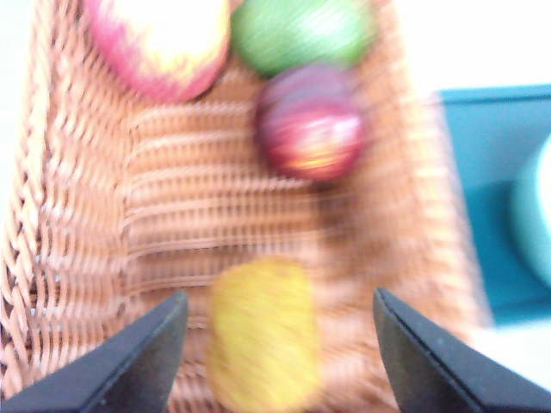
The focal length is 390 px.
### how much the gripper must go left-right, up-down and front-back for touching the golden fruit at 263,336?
0.9 cm to the left, 3.8 cm down and 3.0 cm forward

